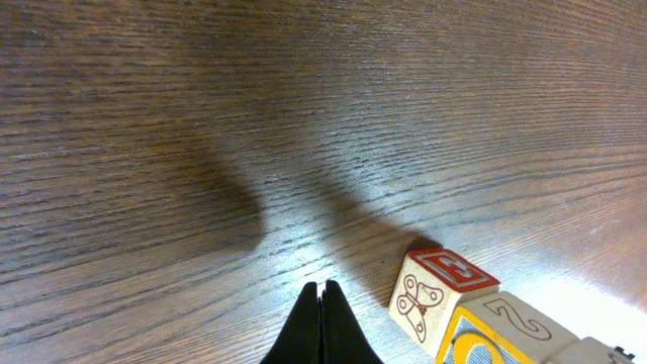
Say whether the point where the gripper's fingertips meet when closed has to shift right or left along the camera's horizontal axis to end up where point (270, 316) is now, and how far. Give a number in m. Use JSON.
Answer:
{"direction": "left", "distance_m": 0.018}

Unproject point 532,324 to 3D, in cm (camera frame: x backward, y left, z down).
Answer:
(-11.3, -7.2, 4.9)

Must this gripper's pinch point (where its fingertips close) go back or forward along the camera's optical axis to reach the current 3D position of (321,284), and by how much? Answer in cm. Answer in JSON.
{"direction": "forward", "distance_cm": 2.9}

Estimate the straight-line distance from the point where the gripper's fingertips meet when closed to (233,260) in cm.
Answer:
2.9

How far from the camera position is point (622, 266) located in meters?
0.345

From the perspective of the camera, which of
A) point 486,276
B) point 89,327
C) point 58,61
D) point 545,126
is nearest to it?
point 58,61

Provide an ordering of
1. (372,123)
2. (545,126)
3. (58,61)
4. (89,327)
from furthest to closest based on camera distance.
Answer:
(545,126) → (372,123) → (89,327) → (58,61)

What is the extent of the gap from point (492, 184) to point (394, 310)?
0.256 ft

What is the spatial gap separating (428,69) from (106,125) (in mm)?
99

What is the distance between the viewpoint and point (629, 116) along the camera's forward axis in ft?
0.719

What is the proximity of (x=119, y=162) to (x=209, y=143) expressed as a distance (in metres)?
0.021

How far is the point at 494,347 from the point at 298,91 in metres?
0.104

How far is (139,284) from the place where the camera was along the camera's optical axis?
88mm

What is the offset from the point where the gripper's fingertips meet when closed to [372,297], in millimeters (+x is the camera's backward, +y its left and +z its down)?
(-48, -22, 17)

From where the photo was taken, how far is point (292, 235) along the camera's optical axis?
0.109 metres

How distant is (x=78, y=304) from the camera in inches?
3.24

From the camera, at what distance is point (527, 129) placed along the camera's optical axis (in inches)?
6.32

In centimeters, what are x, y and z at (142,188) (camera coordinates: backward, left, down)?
(-8.1, 4.5, 0.1)

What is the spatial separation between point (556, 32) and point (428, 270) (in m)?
0.121

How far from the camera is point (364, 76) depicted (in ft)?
0.336

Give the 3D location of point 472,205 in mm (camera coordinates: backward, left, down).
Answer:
(-159, -72, 11)

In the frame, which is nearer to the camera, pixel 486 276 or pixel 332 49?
pixel 332 49

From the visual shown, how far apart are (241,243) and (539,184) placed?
17.3cm

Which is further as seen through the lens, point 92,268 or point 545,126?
point 545,126

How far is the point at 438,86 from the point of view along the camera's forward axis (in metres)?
0.120

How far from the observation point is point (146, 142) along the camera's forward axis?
78mm

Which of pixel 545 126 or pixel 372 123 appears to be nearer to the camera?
pixel 372 123
